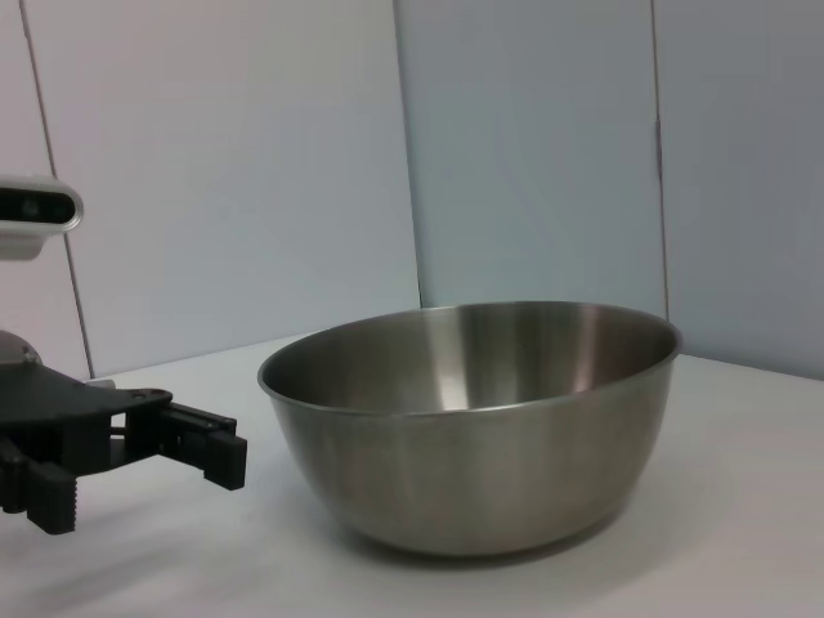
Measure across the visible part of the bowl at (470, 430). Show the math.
Actual size ~ 16.9 cm
Opposite edges: (289, 446), (661, 413)
Size in the image = sqrt((661 - 289)**2 + (446 - 413)**2) = 373 px
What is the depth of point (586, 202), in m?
0.690
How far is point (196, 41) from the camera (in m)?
0.815
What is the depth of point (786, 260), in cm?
52.7
